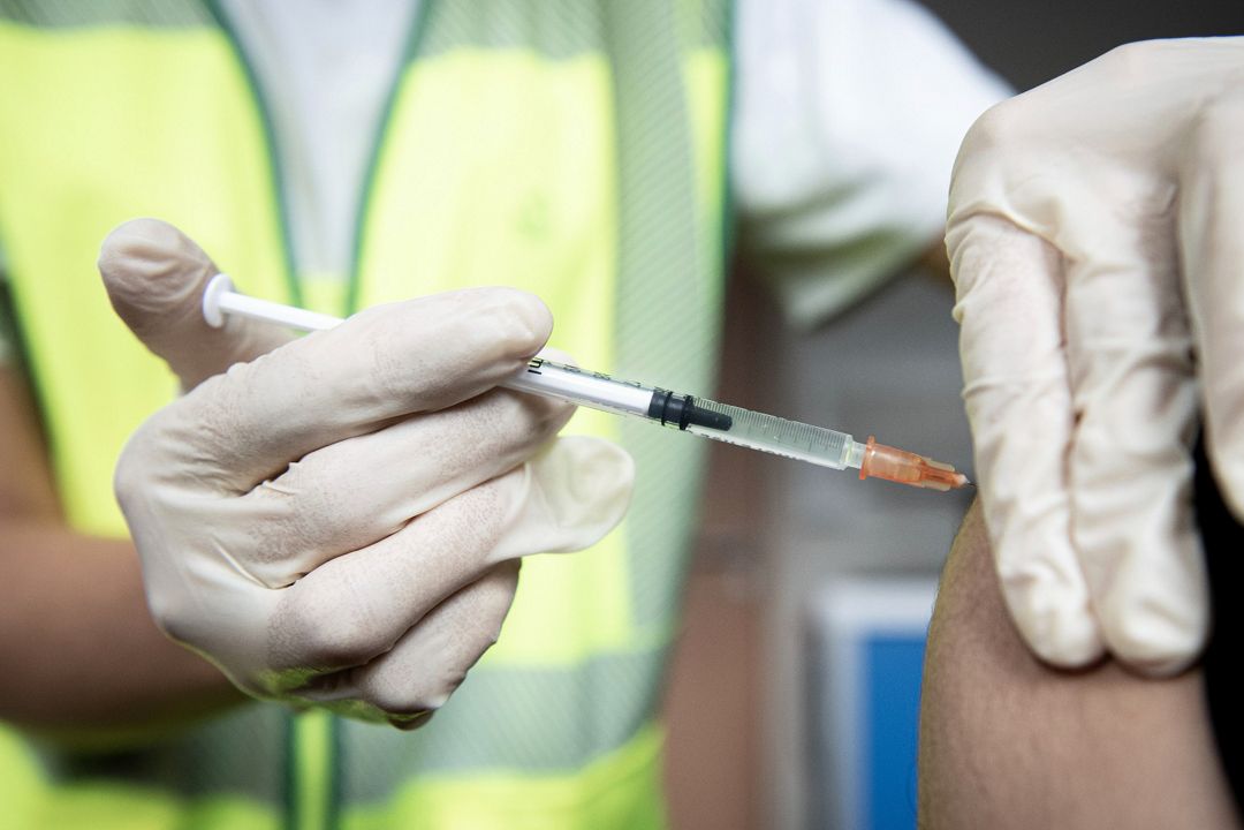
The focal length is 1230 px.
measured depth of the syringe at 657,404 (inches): 9.8
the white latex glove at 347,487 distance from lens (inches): 9.5
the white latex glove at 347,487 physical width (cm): 10.8
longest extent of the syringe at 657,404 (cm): 15.8
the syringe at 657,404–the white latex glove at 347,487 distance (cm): 6.3
